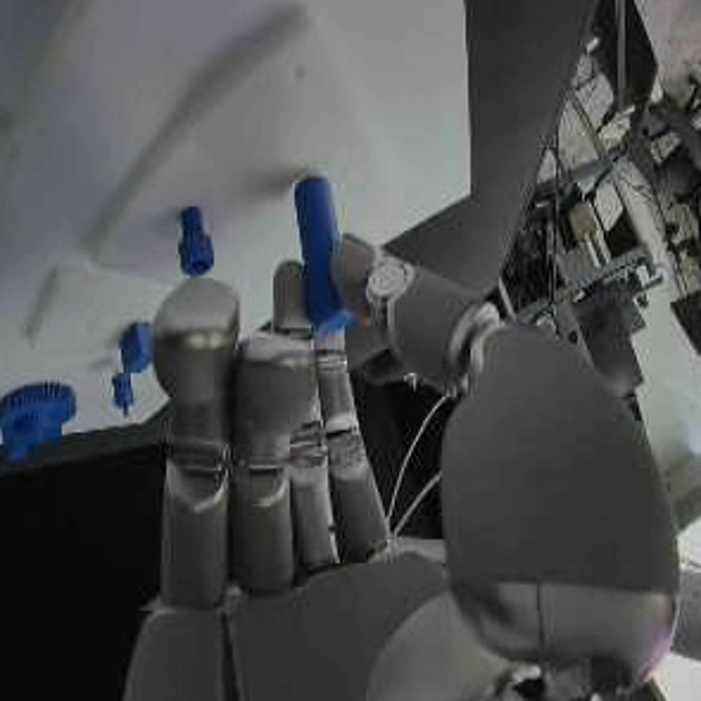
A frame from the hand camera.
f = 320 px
Between the spot at (x=188, y=215) and the spot at (x=481, y=255), the lens is nearest to the spot at (x=188, y=215).
The depth of the spot at (x=272, y=226) is 0.159 meters.
Straight-line distance, the spot at (x=481, y=255) to the spot at (x=348, y=188): 0.258 meters.
The spot at (x=476, y=81) lies at roughly 0.124 meters from the camera.
From the lens, the spot at (x=348, y=188) is about 0.159 meters away.
The distance from the camera to the spot at (x=666, y=360) is 2.253 meters.
A string stretched from the spot at (x=272, y=226) to the spot at (x=666, y=360) would measure 3.915 meters.
